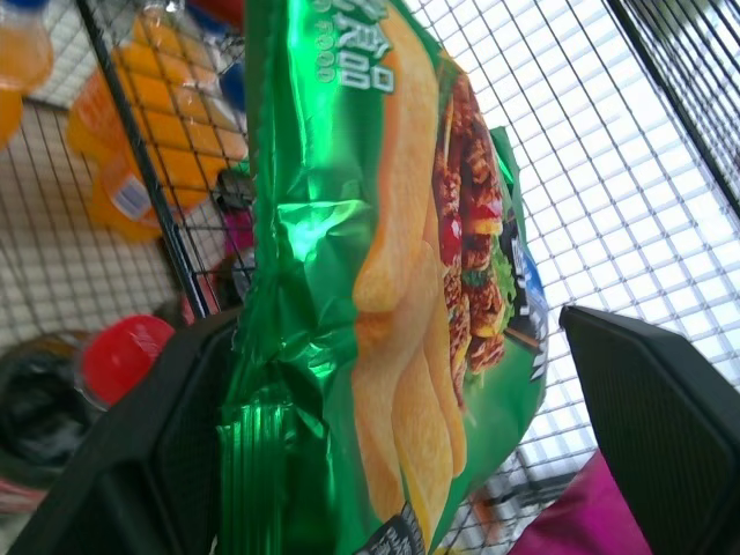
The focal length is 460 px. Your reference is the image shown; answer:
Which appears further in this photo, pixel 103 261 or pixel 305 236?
pixel 103 261

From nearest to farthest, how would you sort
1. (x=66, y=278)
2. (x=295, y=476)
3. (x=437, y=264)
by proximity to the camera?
(x=295, y=476) → (x=437, y=264) → (x=66, y=278)

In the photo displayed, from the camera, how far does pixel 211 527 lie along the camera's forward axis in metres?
0.067

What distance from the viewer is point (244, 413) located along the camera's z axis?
0.212ft

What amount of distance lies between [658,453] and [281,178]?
7.2 centimetres

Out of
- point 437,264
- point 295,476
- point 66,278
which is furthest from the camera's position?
point 66,278

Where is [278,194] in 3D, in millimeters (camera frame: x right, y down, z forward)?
(-13, -12, 68)

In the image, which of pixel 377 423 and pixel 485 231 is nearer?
pixel 377 423

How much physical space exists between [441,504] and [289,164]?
7.3cm

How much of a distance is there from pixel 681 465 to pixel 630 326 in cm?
2.5

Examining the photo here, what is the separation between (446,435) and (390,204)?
0.054 meters

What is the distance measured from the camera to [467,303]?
0.389 ft

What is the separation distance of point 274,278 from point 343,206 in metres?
0.015

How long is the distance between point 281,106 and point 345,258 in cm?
2.5

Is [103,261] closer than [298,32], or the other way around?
[298,32]

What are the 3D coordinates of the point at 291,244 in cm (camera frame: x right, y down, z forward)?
(-1.0, -0.5, 6.6)

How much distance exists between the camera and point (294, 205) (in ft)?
0.222

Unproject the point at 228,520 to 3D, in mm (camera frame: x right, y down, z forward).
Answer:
(-19, 35, 65)

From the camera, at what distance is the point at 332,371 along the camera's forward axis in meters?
0.065

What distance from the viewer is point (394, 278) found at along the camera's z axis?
0.244 feet

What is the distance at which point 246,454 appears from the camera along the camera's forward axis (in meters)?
0.064

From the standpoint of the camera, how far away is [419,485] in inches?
3.37

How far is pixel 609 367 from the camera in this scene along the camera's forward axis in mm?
85
